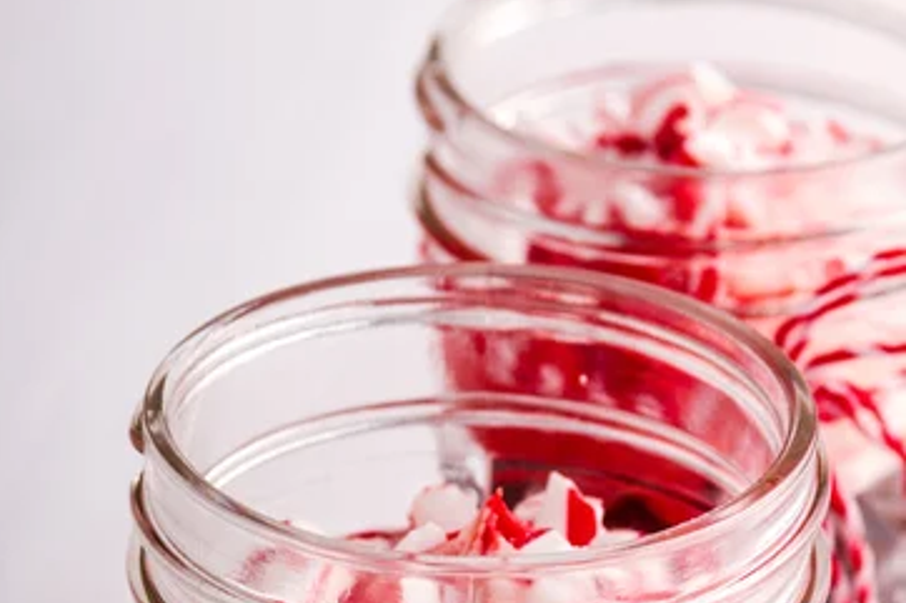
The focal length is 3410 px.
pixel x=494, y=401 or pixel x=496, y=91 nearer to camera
pixel x=494, y=401
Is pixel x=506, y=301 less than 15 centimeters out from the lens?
no
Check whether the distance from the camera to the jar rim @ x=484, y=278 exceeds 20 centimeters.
yes
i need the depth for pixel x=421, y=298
37.7 centimeters
